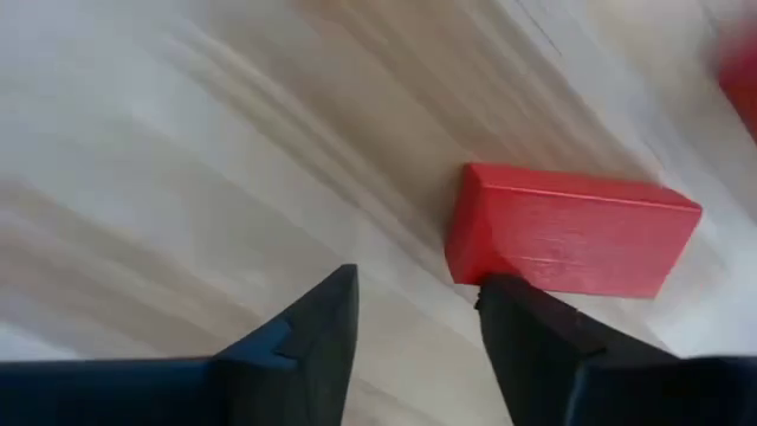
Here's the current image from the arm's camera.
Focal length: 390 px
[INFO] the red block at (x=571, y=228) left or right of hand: right
